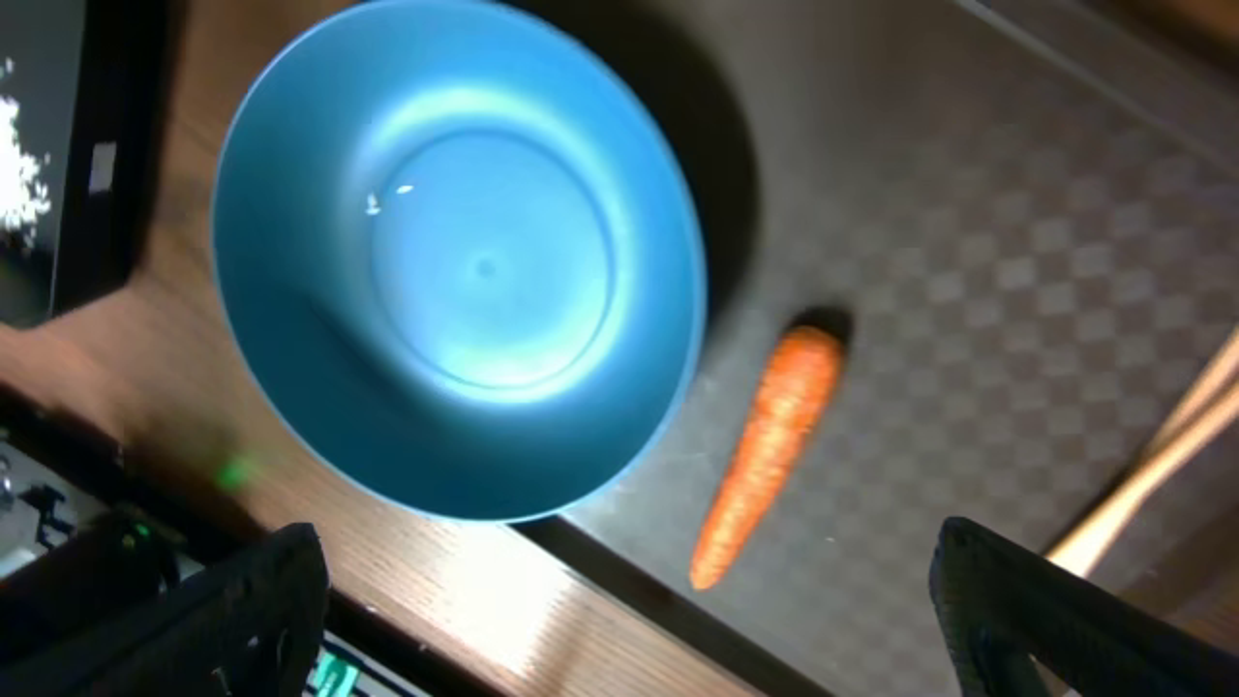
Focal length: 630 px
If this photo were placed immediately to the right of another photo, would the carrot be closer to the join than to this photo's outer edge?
No

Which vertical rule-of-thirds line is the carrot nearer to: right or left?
Right

